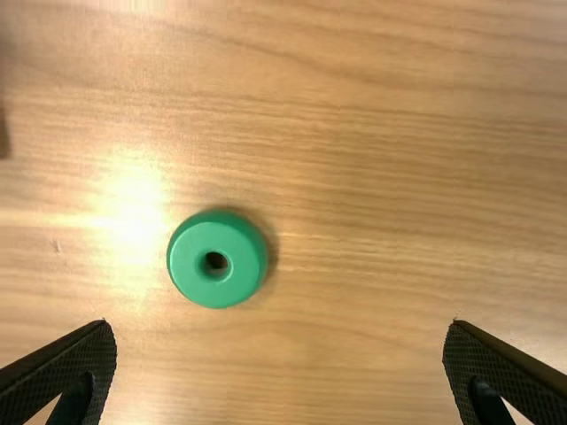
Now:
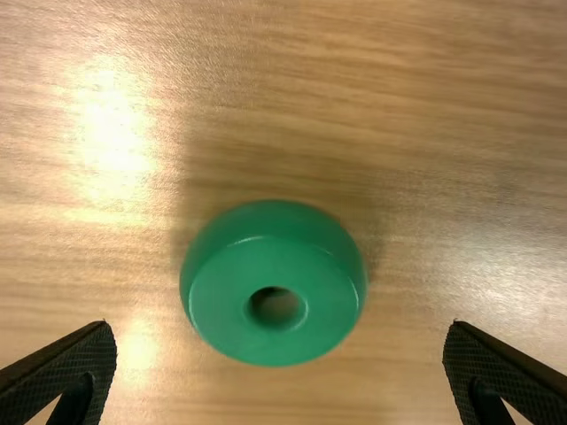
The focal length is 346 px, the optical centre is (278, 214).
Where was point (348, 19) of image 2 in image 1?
[245, 128]
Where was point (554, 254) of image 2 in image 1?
[379, 245]
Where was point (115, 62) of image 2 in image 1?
[144, 147]
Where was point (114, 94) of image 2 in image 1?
[142, 161]
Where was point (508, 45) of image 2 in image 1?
[319, 136]
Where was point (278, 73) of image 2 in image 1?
[216, 150]
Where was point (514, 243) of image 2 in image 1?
[354, 238]
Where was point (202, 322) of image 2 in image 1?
[175, 275]
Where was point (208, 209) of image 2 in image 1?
[184, 219]
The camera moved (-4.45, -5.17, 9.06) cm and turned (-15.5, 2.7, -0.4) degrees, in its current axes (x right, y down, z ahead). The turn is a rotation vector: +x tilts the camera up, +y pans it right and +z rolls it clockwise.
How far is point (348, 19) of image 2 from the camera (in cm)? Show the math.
In image 1: (245, 128)
Lens distortion: small
With the camera's turn undone = (245, 128) rotated by (15.5, -2.7, 0.4) degrees = (225, 17)
Disparity in x = 225 - 348 = -123 px
Pixels from centre = 225 - 278 = -53 px
Depth = (focal length × move right - pixels from centre × move ahead) / disparity = (346 × (-4.45) - (-53) × 9.06) / (-123) = (-1539.7 - (-480.18)) / (-123) = -1059.52 / (-123) = 8.6 cm
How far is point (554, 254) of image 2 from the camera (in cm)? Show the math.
In image 1: (379, 245)
Lens distortion: small
With the camera's turn undone = (379, 245) rotated by (15.5, -2.7, 0.4) degrees = (363, 151)
Disparity in x = 363 - 554 = -191 px
Pixels from centre = 363 - 278 = 85 px
Depth = (focal length × move right - pixels from centre × move ahead) / disparity = (346 × (-4.45) - 85 × 9.06) / (-191) = (-1539.7 - 770.1) / (-191) = -2309.8 / (-191) = 12.1 cm
